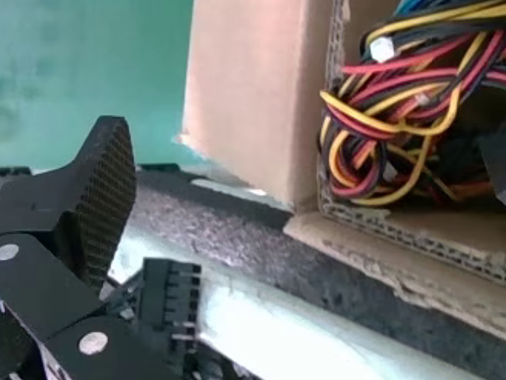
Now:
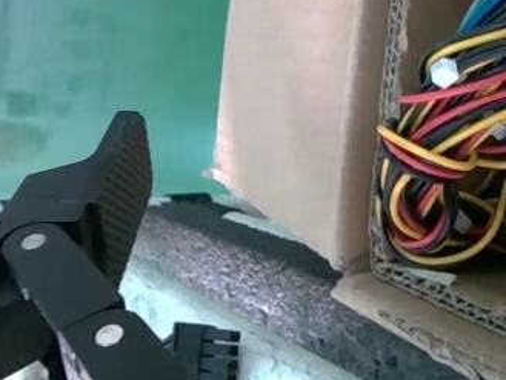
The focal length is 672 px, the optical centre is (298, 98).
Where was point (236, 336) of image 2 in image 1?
[197, 269]
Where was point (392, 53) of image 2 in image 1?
[337, 21]
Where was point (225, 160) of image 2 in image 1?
[192, 126]
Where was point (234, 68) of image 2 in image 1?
[200, 40]
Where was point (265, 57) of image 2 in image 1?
[227, 28]
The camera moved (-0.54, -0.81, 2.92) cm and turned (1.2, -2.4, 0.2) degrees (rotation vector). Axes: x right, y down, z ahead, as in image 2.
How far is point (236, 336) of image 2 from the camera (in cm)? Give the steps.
Match in image 1: (197, 269)
Lens distortion: small
Without the rotation = (197, 269) rotated by (-1.2, 2.4, -0.2) degrees = (226, 283)
Parallax in y = 283 − 336 = -53 px
Pixels from centre = 283 − 98 = 185 px
Depth = (focal length × move down − pixels from centre × move ahead) / parallax = (672 × (-0.81) − 185 × 2.92) / (-53) = (-544.32 − 540.2) / (-53) = -1084.52 / (-53) = 20.5 cm
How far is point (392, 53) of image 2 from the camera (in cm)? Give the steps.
Match in image 1: (337, 21)
Lens distortion: small
Without the rotation = (337, 21) rotated by (-1.2, 2.4, -0.2) degrees = (365, 35)
Parallax in x = 365 − 392 = -27 px
Pixels from centre = 365 − 298 = 67 px
Depth = (focal length × move right − pixels from centre × move ahead) / parallax = (672 × (-0.54) − 67 × 2.92) / (-27) = (-362.88 − 195.64) / (-27) = -558.52 / (-27) = 20.7 cm
